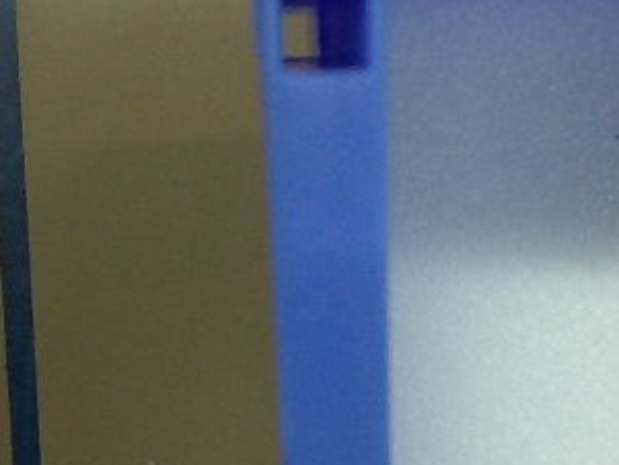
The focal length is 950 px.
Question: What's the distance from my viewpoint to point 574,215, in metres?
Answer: Roughly 0.22 metres from the viewpoint.

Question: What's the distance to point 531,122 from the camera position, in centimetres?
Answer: The camera is 22 centimetres from point 531,122.

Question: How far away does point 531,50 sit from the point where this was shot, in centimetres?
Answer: It's 22 centimetres away.

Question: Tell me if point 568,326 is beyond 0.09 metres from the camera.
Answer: yes

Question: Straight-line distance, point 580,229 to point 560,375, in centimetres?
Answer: I get 3 centimetres.

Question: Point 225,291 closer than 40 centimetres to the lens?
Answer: yes

